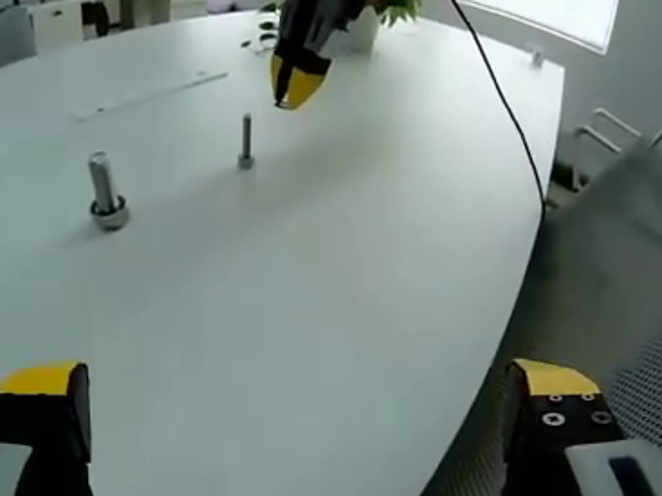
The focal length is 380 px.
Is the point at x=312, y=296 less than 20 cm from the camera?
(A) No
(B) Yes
A
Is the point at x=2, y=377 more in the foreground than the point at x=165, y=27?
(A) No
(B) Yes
B
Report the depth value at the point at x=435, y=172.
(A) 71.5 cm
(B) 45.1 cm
B
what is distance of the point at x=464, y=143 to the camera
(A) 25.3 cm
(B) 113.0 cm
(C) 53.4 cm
C
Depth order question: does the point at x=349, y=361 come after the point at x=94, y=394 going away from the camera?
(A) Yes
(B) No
A
